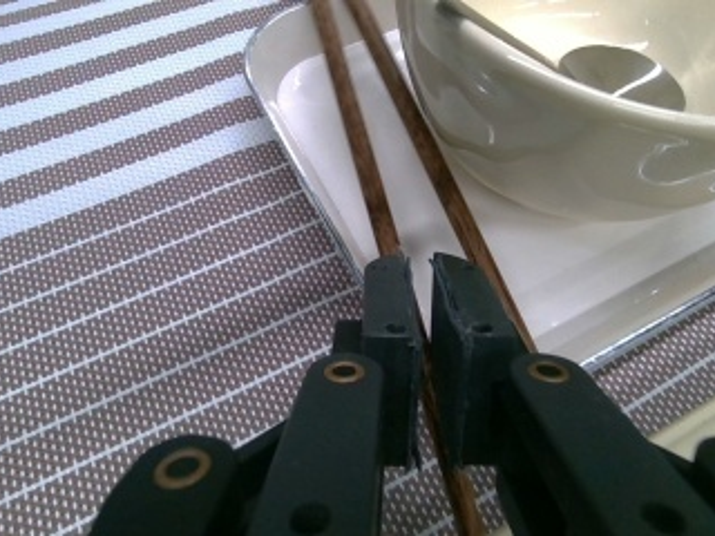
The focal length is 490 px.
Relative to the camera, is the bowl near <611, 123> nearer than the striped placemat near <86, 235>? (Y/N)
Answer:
Y
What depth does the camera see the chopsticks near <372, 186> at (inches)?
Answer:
Approx. 6.1 inches
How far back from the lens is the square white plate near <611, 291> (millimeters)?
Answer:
Approx. 138 millimeters
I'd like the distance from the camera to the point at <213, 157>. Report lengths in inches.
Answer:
Approx. 6.4 inches
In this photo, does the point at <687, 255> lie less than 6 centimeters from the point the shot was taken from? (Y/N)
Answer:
N
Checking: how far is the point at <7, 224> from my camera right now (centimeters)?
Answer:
Approx. 15.2 centimeters
